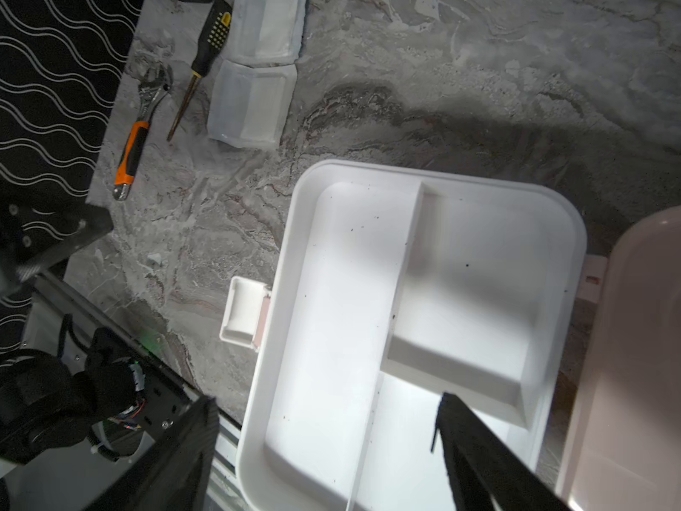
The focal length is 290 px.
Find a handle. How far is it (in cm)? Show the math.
Pixel: (128, 164)
Edges: (123, 184), (141, 121)
Size in the image = √((141 − 123)² + (184 − 121)²) = 66 px
True size ≈ 9.6 cm
Distance from the camera = focal length × true size / size in the image = 290 × 9.6 / 66 = 42.2 cm
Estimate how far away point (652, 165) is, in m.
0.227
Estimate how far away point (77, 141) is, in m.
0.514
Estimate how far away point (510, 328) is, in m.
0.161
